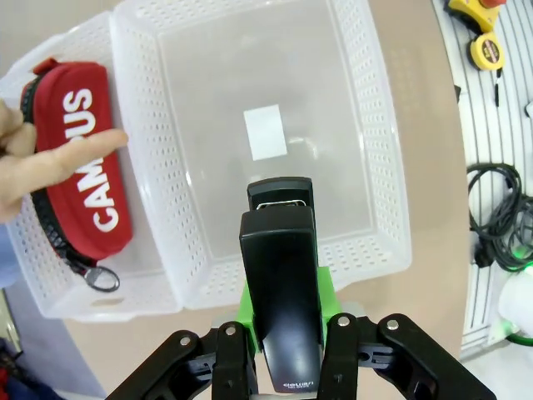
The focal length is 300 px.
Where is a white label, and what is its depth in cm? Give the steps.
Pixel: (263, 121)
Edges: (260, 108), (270, 157)
Size in the image = sqrt((270 - 260)^2 + (157 - 108)^2) = 50 px
Physical size ≈ 5.1 cm
Depth = focal length * physical size / size in the image = 300 * 5.1 / 50 = 30.6 cm
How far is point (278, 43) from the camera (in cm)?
27.5
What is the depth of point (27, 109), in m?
0.201
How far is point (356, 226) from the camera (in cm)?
31.4
